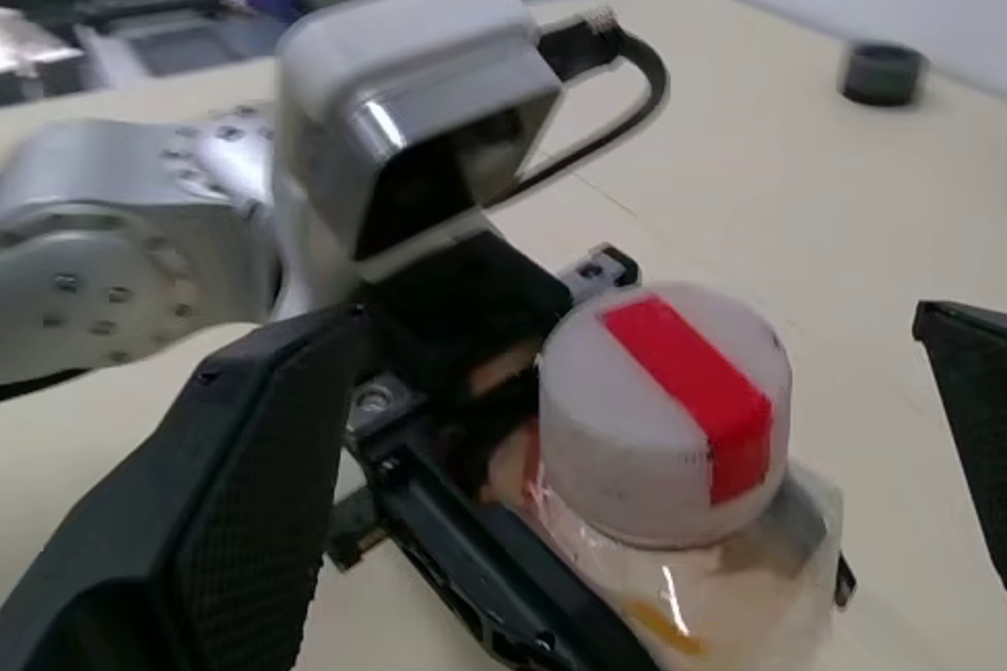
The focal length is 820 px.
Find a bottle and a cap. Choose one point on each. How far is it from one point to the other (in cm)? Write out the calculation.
Bottle: pixel (651, 471), depth ~ 11.5 cm
Cap: pixel (665, 378), depth ~ 12.3 cm
Difference across the image ~ 1.2 cm
Depth difference = 12.3 - 11.5 = 0.8 cm
Distance = sqrt(difference across the image**2 + depth difference**2) = sqrt(1.2**2 + 0.8**2) = 1.4 cm
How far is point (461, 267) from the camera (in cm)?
18.8
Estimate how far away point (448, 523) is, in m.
0.14
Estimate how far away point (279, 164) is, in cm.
16.7
